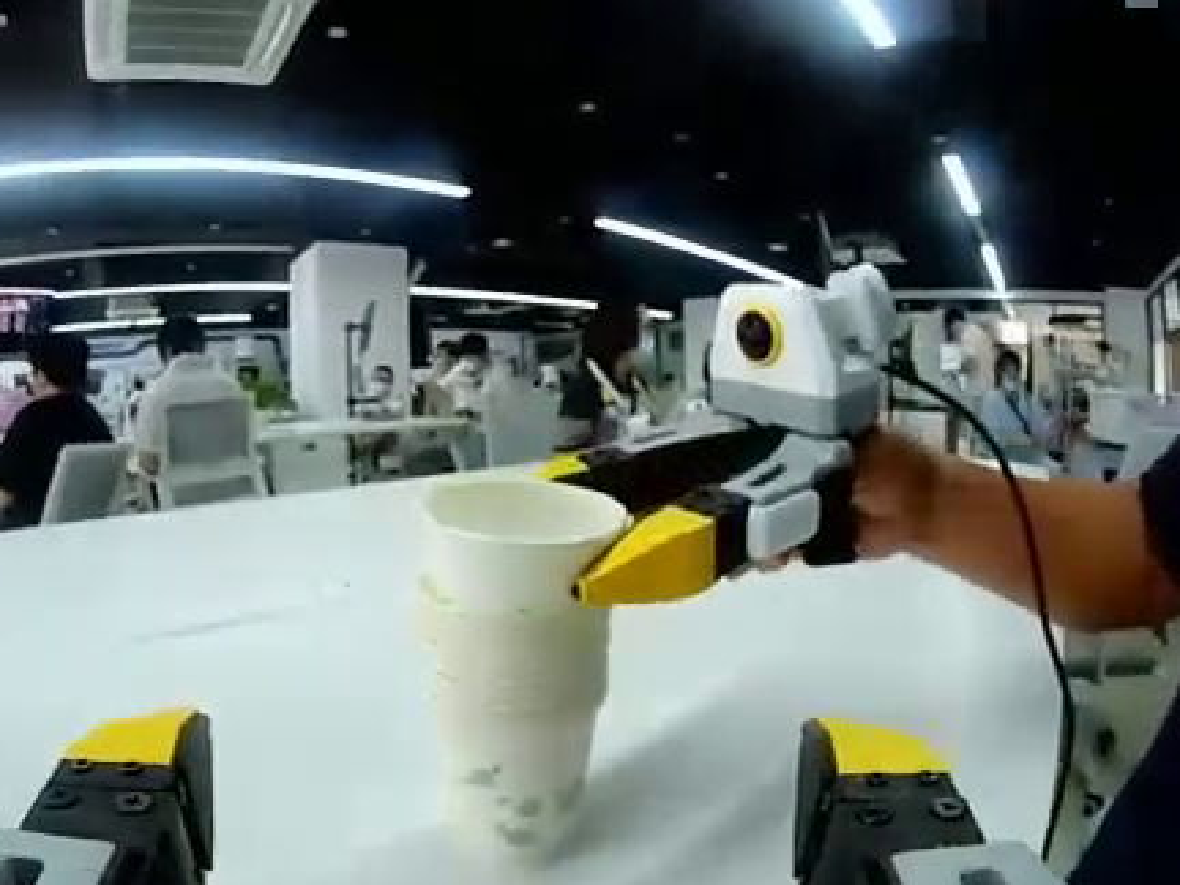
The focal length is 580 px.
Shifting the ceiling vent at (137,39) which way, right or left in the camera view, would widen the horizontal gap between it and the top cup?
Left
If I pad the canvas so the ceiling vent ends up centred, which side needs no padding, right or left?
Right
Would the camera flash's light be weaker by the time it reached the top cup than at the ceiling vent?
No
